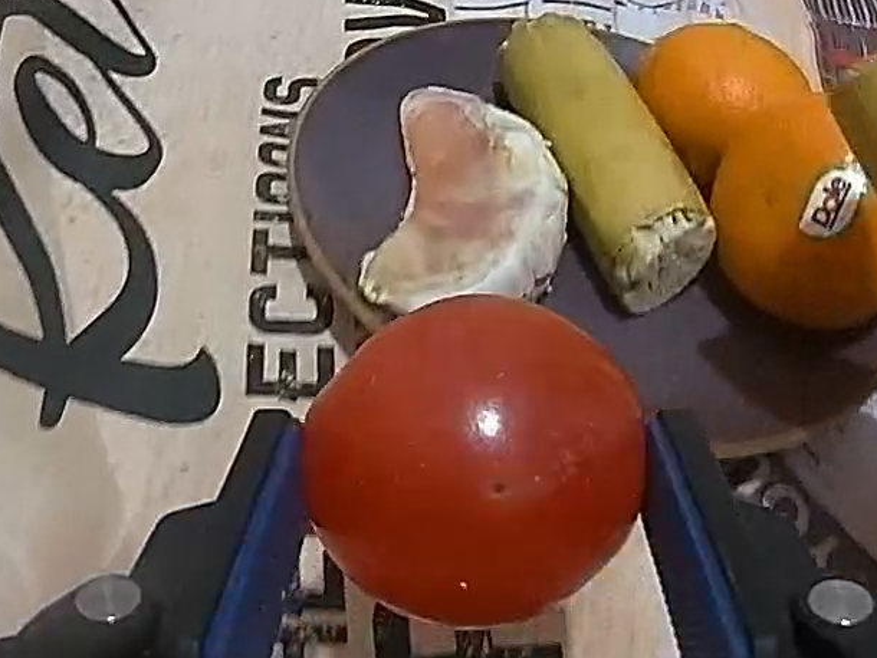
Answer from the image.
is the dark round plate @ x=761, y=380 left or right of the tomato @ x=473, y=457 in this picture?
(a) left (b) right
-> (b) right
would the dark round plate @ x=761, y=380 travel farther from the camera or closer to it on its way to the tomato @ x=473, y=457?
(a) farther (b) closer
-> (b) closer
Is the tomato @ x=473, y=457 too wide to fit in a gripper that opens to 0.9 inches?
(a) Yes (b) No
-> (a) Yes
